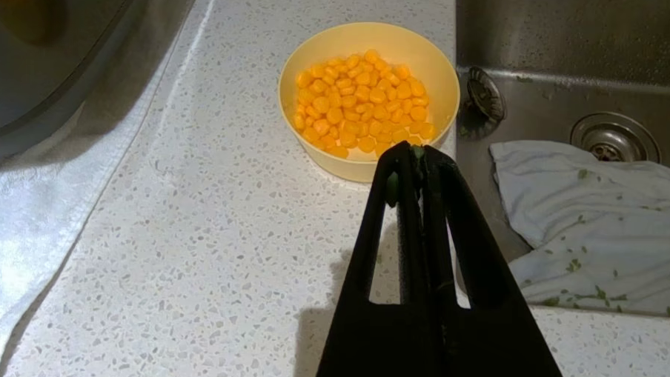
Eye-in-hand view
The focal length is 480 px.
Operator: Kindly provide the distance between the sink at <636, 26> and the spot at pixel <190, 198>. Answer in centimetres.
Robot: approx 54.4 cm
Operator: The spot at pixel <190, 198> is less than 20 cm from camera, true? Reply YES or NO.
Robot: NO
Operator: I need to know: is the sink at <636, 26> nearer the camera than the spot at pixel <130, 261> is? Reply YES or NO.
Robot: NO
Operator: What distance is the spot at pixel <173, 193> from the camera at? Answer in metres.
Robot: I'd estimate 0.367 m.
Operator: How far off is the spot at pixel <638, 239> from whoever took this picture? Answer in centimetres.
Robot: Somewhere near 51.0 cm.
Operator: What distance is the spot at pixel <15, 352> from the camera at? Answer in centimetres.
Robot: It's 32.0 cm away.
